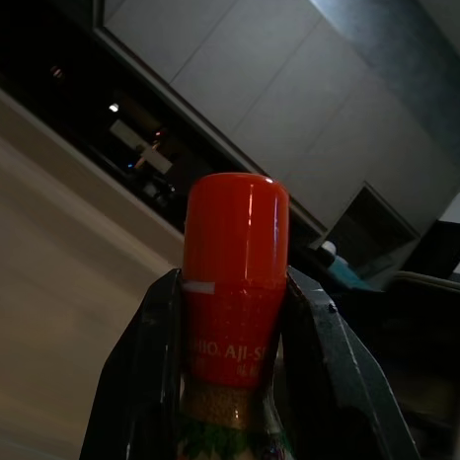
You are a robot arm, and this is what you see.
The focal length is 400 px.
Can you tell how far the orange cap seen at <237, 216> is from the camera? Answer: 9.2 cm
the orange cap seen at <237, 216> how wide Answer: 2.5 cm
